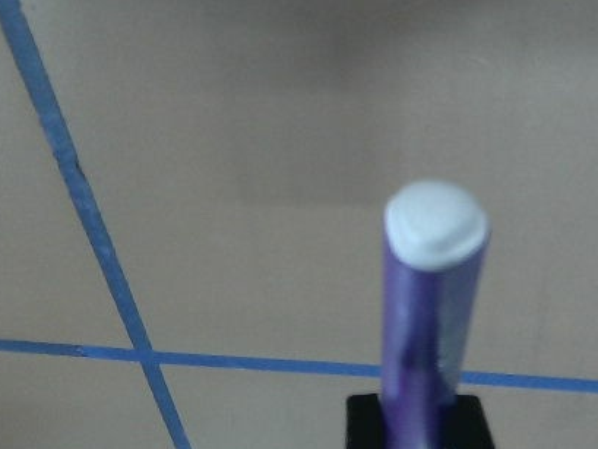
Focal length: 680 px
Which of the surface at (167, 160) or the surface at (341, 53) is the shorter distance from the camera?
surface at (341, 53)
Please verify whether the lens is less than 46cm from the surface at (341, 252). Write 1 for yes and 0 for no.
1
Going by depth from the camera, is the surface at (182, 136) the nearer one relative to the surface at (318, 3)? Write 1 for yes and 0 for no.
0
